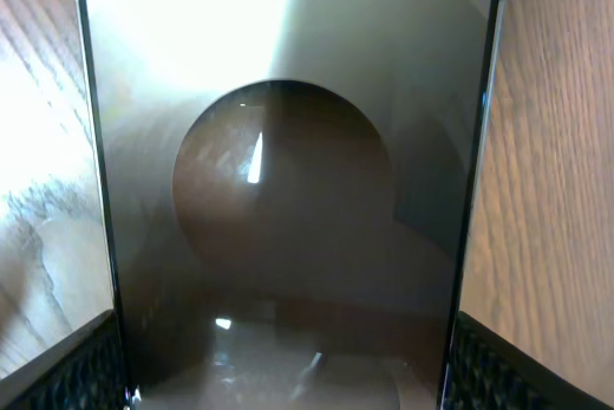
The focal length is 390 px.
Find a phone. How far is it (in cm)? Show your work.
Location: (288, 102)
Opposite edges: (102, 196), (472, 196)
Size in pixels = 472 - 102 = 370 px
Physical size ≈ 7.8 cm
Distance = focal length * physical size / size in pixels = 390 * 7.8 / 370 = 8.2 cm
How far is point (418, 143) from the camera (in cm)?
7.8
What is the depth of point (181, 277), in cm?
8.6
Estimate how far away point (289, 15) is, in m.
0.071
